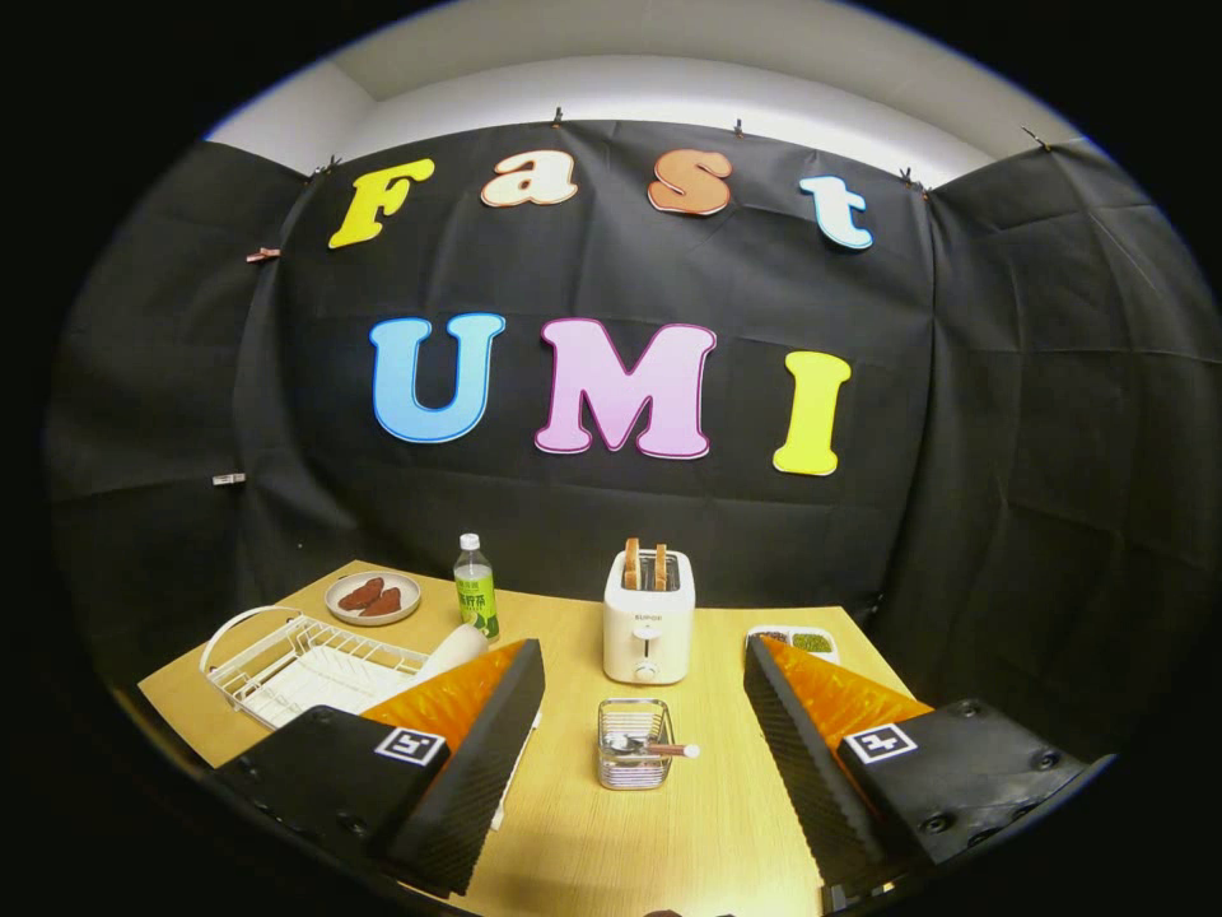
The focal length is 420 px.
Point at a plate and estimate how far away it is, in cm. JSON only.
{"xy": [395, 581], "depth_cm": 71.6}
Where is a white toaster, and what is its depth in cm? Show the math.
Position in the image: (644, 615)
Edge pixels: (603, 617), (693, 617)
Size in the image = 693 - 603 = 90 px
True size ≈ 11.5 cm
Distance = focal length × true size / size in the image = 420 × 11.5 / 90 = 53.7 cm
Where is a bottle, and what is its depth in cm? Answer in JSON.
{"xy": [474, 575], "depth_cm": 56.9}
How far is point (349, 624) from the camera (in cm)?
54.7
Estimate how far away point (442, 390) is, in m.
0.779
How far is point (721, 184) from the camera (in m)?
0.751
